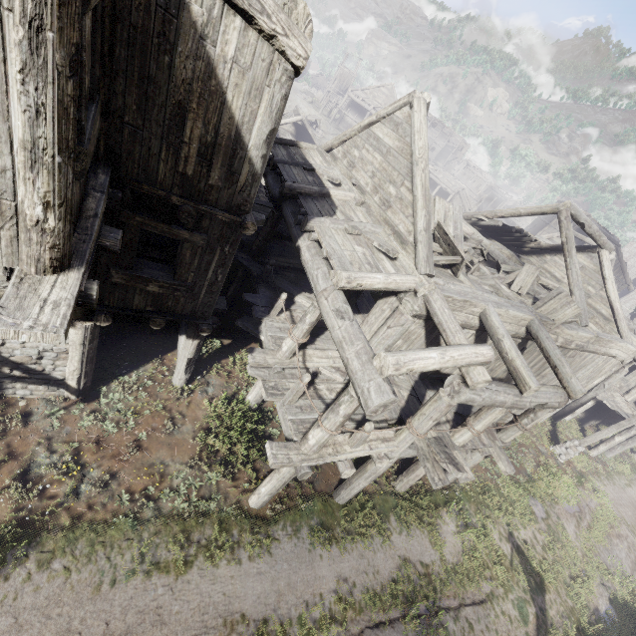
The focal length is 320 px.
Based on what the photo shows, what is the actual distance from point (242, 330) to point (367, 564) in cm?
769

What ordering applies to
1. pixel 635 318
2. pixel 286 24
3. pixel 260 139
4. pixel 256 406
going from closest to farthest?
pixel 286 24, pixel 260 139, pixel 256 406, pixel 635 318

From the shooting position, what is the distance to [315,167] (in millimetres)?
11470

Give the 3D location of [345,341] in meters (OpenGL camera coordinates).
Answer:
(0.52, -0.44, -6.04)

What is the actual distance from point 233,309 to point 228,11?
9.09m

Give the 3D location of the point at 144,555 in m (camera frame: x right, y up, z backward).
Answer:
(-3.33, -4.55, -6.10)

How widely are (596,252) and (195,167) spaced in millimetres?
19900

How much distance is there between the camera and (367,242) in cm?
855

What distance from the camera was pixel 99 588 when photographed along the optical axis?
556 centimetres

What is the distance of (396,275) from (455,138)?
72156mm

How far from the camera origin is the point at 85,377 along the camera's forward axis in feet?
23.6

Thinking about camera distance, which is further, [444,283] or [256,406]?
[256,406]

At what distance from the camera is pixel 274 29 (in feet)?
13.2

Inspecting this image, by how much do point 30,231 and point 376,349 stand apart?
23.2 feet

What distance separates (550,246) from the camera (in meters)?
18.0

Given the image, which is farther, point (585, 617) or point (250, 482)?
point (585, 617)

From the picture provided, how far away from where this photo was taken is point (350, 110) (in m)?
49.8

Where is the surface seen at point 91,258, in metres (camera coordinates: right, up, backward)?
(-2.42, 0.63, -3.41)

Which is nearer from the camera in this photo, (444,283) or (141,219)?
(141,219)

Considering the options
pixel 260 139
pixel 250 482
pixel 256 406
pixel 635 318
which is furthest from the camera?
pixel 635 318

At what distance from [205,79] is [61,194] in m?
2.71

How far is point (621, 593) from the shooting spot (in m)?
11.6

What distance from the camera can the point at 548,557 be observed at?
11.1 meters
